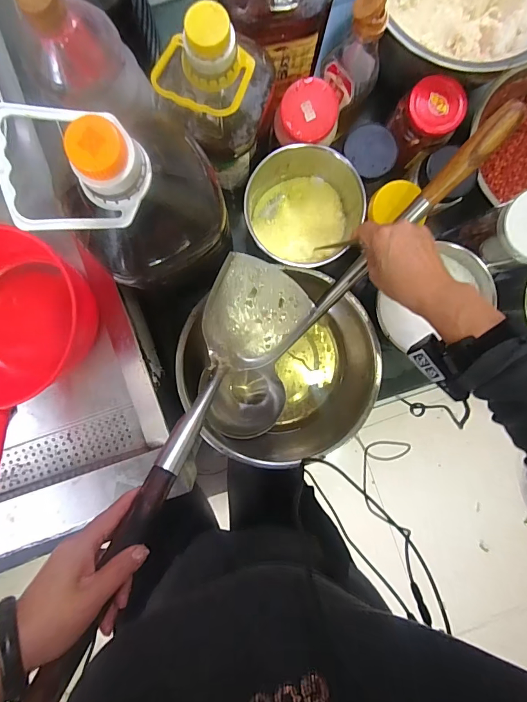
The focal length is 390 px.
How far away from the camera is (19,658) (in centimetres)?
27.7

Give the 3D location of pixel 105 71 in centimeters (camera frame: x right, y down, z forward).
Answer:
(-15.8, -28.2, 37.5)

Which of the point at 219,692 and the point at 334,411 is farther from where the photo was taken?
the point at 334,411

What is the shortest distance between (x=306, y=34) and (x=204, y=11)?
17.3cm

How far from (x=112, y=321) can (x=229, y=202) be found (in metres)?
0.264

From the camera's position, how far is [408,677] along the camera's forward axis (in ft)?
0.670

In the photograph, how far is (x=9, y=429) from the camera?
1.730 feet

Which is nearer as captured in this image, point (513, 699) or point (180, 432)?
point (513, 699)

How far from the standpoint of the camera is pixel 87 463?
53.4 cm

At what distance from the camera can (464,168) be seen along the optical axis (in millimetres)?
421

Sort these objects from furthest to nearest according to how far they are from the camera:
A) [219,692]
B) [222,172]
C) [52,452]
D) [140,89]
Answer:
1. [52,452]
2. [222,172]
3. [140,89]
4. [219,692]

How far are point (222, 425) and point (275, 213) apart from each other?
332mm

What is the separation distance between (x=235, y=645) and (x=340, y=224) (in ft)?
1.694

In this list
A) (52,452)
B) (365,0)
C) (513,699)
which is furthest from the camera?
(52,452)

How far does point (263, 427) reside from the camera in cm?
58.3

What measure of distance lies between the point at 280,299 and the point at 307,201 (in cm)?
19.8

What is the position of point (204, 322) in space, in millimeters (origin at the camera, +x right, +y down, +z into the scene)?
(-72, -36, 466)

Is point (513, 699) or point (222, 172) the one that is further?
point (222, 172)

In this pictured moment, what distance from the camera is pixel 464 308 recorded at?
0.347 metres

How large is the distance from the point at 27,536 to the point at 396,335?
1.804ft

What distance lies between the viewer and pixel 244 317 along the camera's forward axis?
1.598 feet

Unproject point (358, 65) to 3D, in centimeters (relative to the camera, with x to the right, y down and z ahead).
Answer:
(11.4, -34.5, 45.6)

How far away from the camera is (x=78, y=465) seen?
535 millimetres
